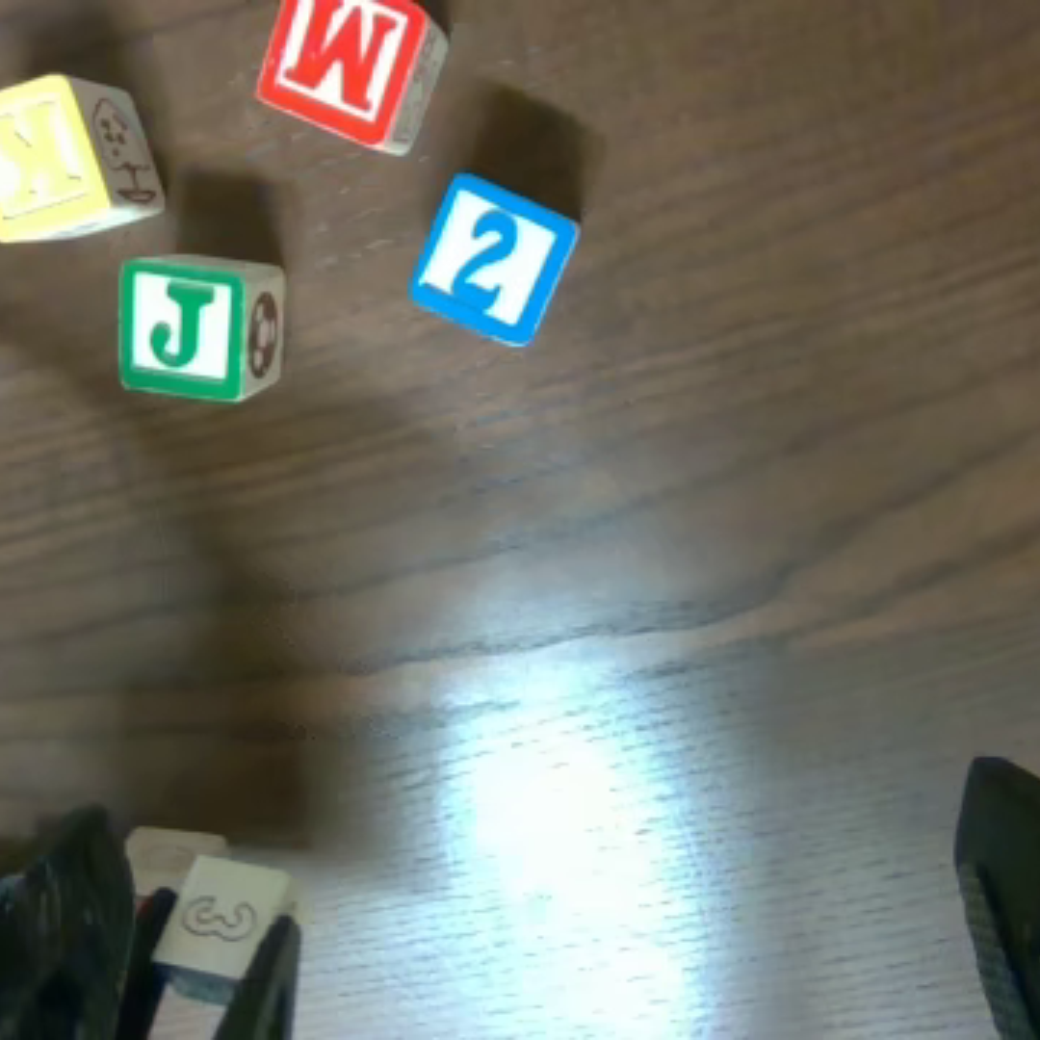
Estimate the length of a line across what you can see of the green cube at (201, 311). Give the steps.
Real size ≈ 3.2 cm
Edge pixels: (198, 396), (204, 258)
Size in pixels = sqrt((204 - 198)^2 + (396 - 258)^2) = 138 px
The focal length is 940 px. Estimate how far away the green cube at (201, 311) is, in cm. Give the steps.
Depth = focal length * real size / size in pixels = 940 * 3.2 / 138 = 21.8 cm
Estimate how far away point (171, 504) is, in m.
0.26
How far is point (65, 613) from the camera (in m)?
0.28
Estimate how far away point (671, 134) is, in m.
0.22
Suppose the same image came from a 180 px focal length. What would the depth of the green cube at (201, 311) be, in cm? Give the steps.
Depth = focal length * real size / size in pixels = 180 * 3.2 / 138 = 4.2 cm
